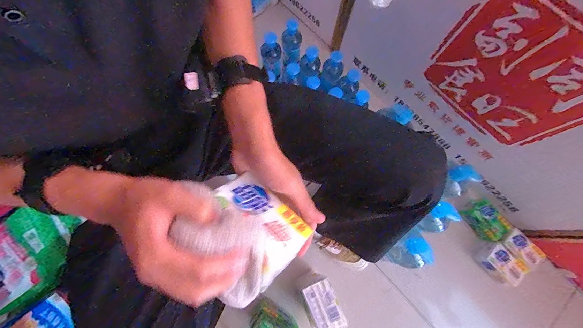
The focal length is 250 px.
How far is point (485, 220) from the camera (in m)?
0.75
